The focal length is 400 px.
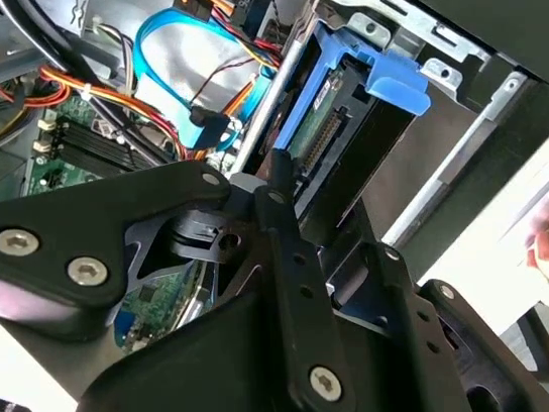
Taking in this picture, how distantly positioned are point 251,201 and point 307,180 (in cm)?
3.2

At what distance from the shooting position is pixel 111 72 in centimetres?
31.2

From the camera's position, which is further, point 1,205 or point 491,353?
point 491,353

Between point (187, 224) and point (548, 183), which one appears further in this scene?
point (548, 183)

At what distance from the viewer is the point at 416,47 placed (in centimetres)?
15.8

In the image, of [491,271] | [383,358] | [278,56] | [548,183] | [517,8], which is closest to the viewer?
[383,358]

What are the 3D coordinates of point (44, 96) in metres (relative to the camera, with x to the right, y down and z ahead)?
(-0.165, -0.079, 0.290)

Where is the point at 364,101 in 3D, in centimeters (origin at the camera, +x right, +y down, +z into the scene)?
(2.9, -3.3, 12.8)

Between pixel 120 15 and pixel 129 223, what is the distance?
271mm

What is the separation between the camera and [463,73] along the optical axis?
15.6cm

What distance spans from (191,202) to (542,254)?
0.37 meters

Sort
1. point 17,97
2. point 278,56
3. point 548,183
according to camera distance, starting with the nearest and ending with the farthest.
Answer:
1. point 278,56
2. point 17,97
3. point 548,183

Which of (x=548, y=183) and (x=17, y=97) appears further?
(x=548, y=183)

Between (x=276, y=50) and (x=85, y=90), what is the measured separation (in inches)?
4.26

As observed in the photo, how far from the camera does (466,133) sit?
164 millimetres

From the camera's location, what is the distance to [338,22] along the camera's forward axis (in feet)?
0.51

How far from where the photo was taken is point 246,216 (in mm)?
111

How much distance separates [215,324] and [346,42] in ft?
0.35

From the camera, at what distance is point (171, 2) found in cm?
29.1

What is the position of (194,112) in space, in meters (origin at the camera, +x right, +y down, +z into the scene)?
(-0.026, -0.030, 0.131)

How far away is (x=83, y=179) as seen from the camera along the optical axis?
35.2 centimetres

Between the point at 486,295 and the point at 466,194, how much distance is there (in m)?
0.31

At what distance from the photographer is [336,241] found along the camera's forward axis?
0.14 metres
